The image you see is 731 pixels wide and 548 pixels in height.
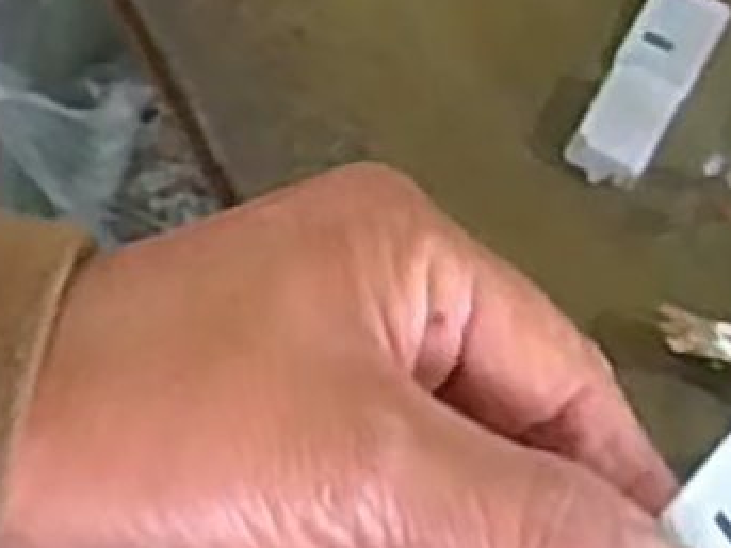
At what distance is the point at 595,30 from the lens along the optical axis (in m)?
0.407

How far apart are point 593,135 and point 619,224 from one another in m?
0.022

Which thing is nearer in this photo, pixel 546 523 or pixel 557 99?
pixel 546 523

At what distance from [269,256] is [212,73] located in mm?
135

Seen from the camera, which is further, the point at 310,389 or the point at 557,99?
the point at 557,99

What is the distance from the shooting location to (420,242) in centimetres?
27.0

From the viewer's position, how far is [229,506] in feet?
0.805

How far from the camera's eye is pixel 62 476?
0.795ft

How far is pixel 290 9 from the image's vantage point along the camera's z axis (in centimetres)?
40.1

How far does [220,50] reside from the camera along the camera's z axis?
39.5cm

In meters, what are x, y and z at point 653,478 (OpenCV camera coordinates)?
(0.047, 0.033, 0.284)

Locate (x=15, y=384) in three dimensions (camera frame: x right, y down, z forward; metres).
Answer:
(-0.049, 0.016, 0.236)

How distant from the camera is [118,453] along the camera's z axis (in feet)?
0.798

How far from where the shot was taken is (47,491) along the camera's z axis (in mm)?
243

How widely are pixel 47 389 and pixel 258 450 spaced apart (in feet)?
0.105

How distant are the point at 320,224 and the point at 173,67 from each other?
0.133 meters

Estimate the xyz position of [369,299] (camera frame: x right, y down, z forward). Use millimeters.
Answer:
(1, 4, 265)

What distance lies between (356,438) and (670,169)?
17.2 centimetres

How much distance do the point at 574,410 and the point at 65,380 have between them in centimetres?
8.7

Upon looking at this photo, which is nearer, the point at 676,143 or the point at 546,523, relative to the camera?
the point at 546,523

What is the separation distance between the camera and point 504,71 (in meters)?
0.401
